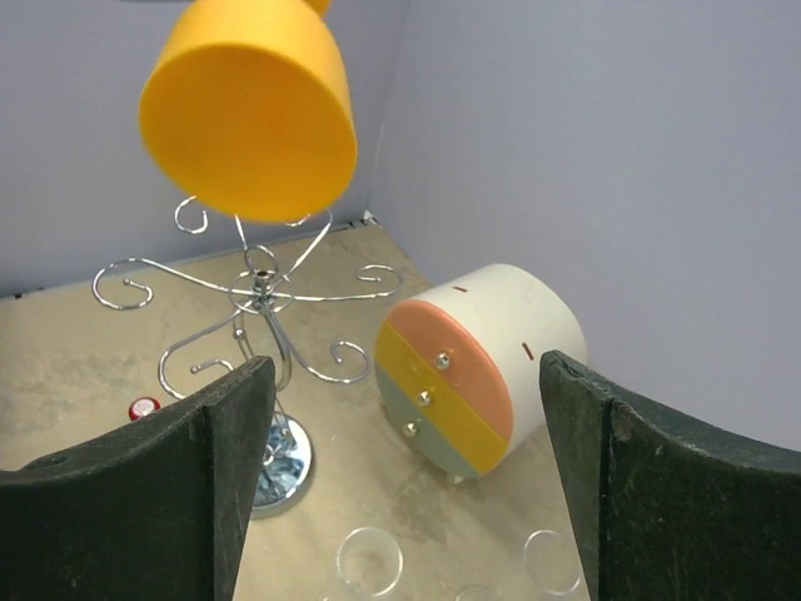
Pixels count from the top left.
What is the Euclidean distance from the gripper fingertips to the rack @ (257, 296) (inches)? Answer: Estimated at 11.9 in.
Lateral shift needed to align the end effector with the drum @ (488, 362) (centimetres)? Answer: 8.8 cm right.
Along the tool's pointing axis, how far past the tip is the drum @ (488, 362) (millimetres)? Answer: 206 mm more.
